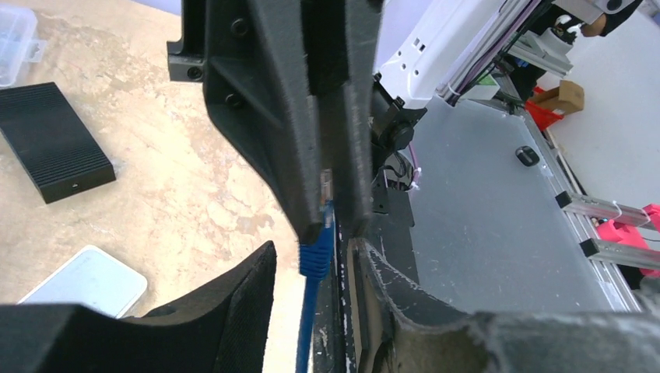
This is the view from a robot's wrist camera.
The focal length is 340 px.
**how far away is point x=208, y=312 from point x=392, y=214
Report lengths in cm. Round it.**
~45 cm

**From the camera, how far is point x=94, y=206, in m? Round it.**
~0.35 m

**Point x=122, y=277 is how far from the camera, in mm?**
~306 mm

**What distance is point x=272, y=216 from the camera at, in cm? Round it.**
~43 cm

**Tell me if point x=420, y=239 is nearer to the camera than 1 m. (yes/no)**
Yes

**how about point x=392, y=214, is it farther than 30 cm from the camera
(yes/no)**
Yes

